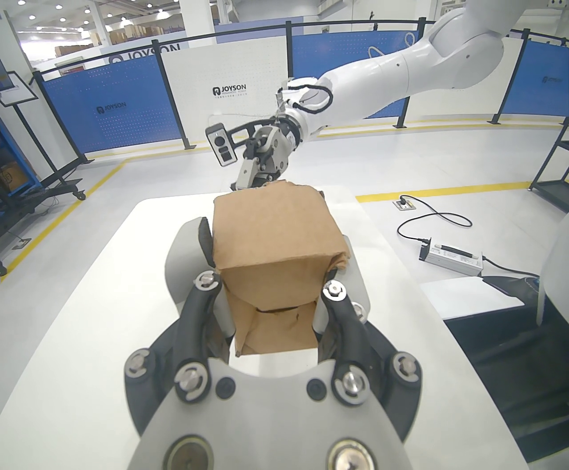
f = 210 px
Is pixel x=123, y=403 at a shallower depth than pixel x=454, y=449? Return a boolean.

False

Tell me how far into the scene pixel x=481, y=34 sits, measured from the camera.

Roughly 26.0 cm.

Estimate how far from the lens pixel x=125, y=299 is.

Approximately 35.1 cm.

